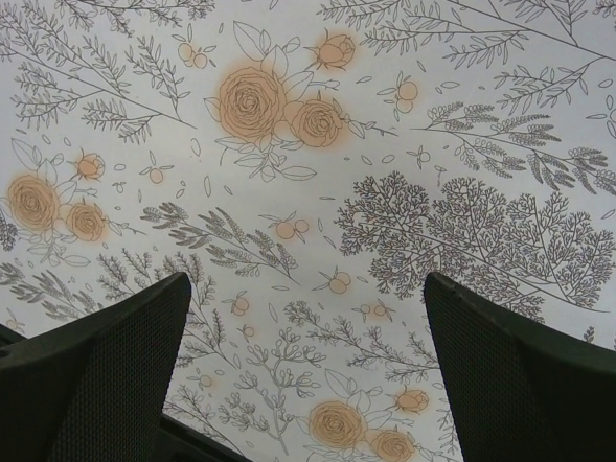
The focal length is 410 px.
the spot at (155,348) camera range (inches): 5
the spot at (9,193) / the spot at (215,347) distance (inches): 7
measured depth of the spot at (215,347) (inches): 11
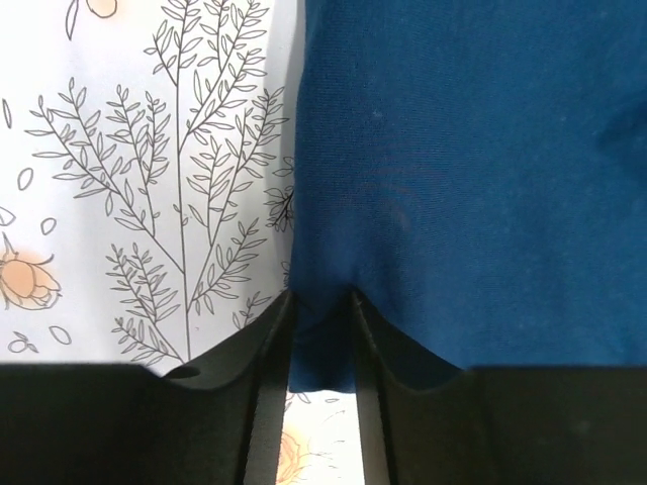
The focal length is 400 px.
the spot at (215,284) camera range (inches): 6
the spot at (268,294) / the spot at (172,114) distance (inches): 3
measured depth of the spot at (102,91) (inches): 5
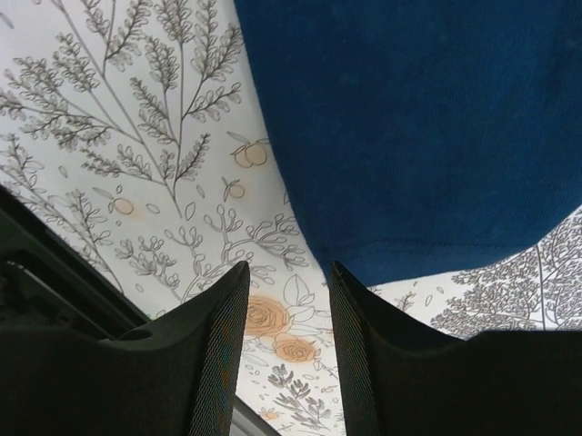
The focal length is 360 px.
the spot at (45,160) camera range (inches): 6
the spot at (251,420) / the spot at (45,160) distance (inches): 10
measured depth of the spot at (251,420) (inches): 12
